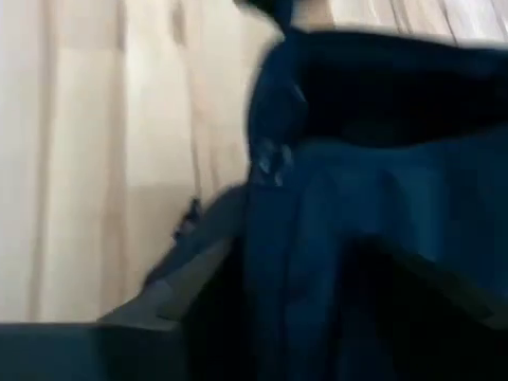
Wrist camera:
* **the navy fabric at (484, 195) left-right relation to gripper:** Right
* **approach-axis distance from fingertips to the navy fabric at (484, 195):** 0.008 m
